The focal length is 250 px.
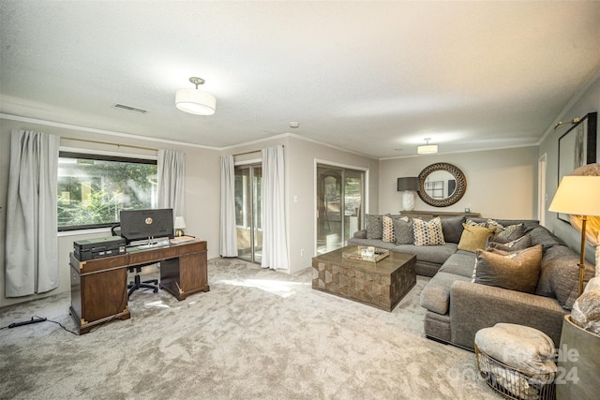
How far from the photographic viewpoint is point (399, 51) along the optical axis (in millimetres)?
1729

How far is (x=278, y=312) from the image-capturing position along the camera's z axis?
9.22 ft

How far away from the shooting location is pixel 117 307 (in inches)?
103

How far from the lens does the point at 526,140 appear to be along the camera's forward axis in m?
4.69

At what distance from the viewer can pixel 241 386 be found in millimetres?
1735

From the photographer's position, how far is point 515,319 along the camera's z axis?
1.81m

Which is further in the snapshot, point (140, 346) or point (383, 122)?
point (383, 122)

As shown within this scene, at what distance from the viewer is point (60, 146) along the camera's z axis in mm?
3443

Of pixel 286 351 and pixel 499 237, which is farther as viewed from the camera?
pixel 499 237

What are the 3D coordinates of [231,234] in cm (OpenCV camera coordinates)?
(-141, 71, 506)

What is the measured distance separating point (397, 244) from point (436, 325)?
2.24 metres

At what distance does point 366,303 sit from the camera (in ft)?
9.78

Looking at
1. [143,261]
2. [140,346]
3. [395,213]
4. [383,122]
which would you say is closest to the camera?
[140,346]

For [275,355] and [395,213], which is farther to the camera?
[395,213]

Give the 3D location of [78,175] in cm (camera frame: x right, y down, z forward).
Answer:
(-328, -36, 366)

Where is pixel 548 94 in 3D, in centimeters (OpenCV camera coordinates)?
(248, -106, 247)

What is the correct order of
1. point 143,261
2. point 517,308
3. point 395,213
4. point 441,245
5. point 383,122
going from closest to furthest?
point 517,308 < point 143,261 < point 383,122 < point 441,245 < point 395,213

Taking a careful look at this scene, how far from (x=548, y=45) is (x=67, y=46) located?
3.20m

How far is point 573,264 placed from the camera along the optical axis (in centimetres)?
171

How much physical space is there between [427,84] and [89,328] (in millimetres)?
3988

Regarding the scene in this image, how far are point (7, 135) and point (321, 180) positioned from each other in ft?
15.0

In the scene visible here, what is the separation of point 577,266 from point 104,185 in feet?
18.0

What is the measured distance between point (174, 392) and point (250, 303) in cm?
137
